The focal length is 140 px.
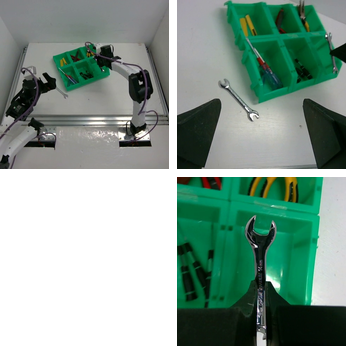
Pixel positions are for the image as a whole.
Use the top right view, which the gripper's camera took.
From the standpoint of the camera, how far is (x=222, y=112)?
0.384 m

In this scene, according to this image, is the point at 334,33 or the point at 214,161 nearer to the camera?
the point at 214,161

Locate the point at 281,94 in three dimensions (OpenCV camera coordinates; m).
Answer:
(0.061, 0.030, 0.428)

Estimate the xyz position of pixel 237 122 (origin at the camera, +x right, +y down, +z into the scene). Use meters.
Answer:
(-0.067, 0.107, 0.389)

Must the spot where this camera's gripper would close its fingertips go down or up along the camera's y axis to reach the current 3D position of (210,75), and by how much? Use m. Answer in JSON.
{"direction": "up", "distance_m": 0.043}

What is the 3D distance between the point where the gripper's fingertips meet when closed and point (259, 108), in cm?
28.0

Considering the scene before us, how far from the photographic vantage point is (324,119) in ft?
0.303

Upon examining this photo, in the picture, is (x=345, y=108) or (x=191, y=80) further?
(x=345, y=108)

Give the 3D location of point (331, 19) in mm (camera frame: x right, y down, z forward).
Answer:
(381, -353, 729)

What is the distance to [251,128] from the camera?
39.7 cm

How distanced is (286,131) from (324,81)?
0.271 meters

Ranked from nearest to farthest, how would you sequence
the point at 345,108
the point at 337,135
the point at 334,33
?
1. the point at 337,135
2. the point at 345,108
3. the point at 334,33

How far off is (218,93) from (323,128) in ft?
1.129

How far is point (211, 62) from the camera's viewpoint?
0.418 m

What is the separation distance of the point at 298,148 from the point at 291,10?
0.488 meters

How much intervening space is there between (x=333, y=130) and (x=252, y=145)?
0.341 metres

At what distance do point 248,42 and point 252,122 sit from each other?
0.751ft

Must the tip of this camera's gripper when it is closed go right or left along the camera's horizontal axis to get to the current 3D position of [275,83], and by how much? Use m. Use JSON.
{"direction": "right", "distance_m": 0.045}

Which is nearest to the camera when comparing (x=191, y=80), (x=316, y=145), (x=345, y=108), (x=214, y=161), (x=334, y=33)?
(x=316, y=145)

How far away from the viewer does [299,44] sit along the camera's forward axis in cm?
50.7

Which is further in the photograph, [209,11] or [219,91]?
[209,11]

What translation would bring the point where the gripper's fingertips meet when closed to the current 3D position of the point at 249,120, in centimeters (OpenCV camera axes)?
(-3.5, 8.6, 25.2)

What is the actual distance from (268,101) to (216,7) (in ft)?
1.221

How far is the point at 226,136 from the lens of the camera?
36.8 centimetres

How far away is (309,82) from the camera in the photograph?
47.4cm

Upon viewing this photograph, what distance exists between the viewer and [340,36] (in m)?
0.706

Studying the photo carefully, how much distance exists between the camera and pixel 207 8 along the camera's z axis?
0.472 meters
